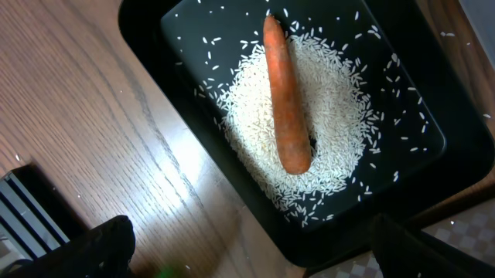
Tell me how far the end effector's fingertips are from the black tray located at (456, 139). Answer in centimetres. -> 21.6 centimetres
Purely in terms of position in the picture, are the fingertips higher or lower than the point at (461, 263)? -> higher
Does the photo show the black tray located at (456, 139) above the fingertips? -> yes
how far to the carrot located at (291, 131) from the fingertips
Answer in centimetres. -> 12.3 centimetres
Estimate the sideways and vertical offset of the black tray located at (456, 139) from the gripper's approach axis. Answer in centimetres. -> right by 17.8 centimetres; down by 2.2 centimetres
